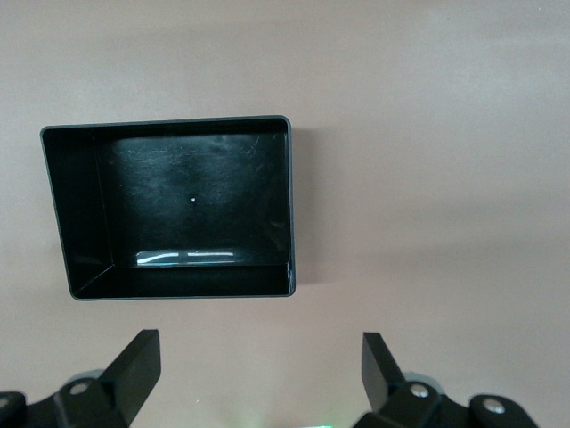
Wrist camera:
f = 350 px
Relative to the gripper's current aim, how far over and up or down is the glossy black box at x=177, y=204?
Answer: Move 0.152m left and 0.034m up to align with the glossy black box.
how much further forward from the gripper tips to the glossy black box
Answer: About 0.366m, forward only.
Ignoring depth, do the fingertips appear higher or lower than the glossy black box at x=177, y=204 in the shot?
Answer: In the shot, the fingertips appear lower than the glossy black box at x=177, y=204.
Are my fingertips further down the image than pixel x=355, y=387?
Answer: No.
